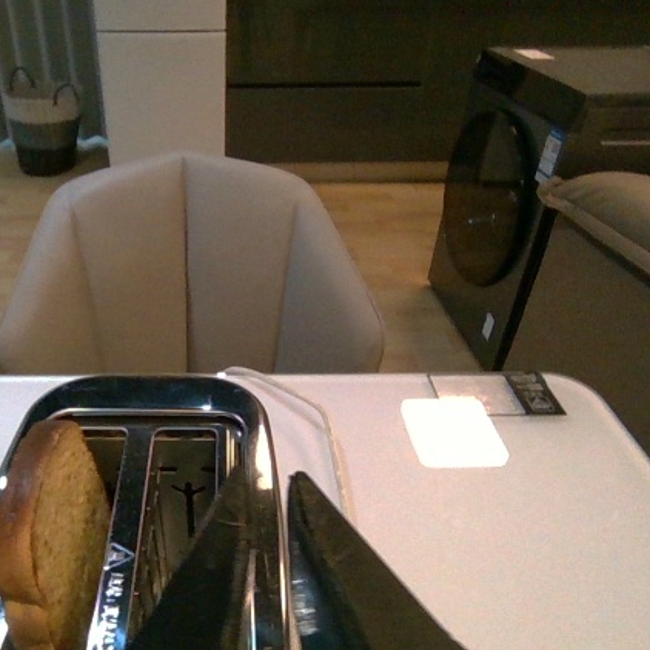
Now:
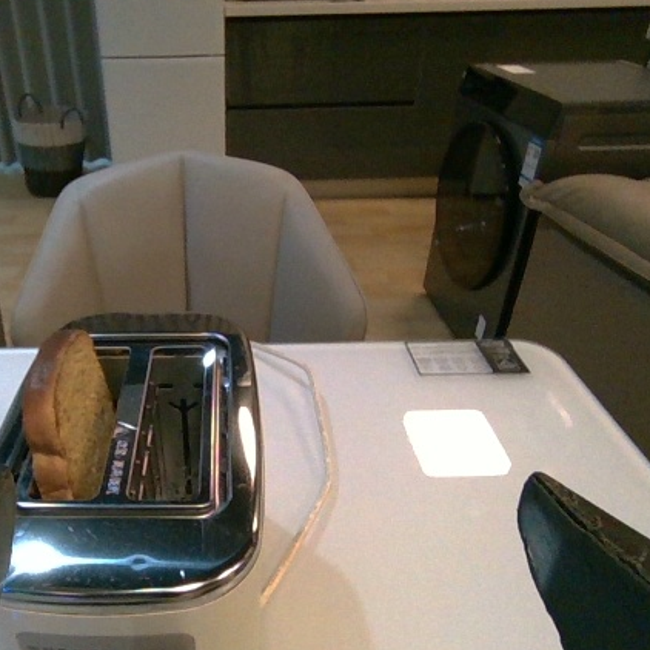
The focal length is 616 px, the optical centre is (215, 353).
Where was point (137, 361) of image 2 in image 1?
[136, 446]
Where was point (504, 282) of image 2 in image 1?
[515, 280]
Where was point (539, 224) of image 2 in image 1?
[556, 222]
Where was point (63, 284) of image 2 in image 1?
[53, 300]
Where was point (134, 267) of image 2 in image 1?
[131, 279]
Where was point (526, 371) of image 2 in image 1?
[562, 414]
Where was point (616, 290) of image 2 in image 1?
[638, 298]
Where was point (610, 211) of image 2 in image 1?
[635, 214]
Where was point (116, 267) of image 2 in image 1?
[111, 280]
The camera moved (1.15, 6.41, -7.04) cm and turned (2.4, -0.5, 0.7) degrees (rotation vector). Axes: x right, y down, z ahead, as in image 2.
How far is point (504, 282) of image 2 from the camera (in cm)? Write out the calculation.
Same point in image 1: (515, 280)
Lens distortion: small
Corrected for the turn = (515, 280) rotated by (-2.4, 0.5, -0.7) degrees = (520, 302)
Shift in y = 302 - 282 = 20 px
Pixels from centre = 302 - 353 = -51 px
Depth = (focal length * move down - pixels from centre * move ahead) / shift = (616 * 6.41 - (-51) * (-7.04)) / 20 = (3948.56 - 359.04) / 20 = 3589.52 / 20 = 179.5 cm
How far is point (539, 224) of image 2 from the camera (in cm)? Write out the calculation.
Same point in image 1: (556, 222)
Lens distortion: small
Corrected for the turn = (556, 222) rotated by (-2.4, 0.5, -0.7) degrees = (559, 244)
Shift in x = 559 - 539 = 20 px
Pixels from centre = 559 - 215 = 344 px
Depth = (focal length * move right - pixels from centre * move ahead) / shift = (616 * 1.15 - 344 * (-7.04)) / 20 = (708.4 - (-2421.76)) / 20 = 3130.16 / 20 = 156.5 cm
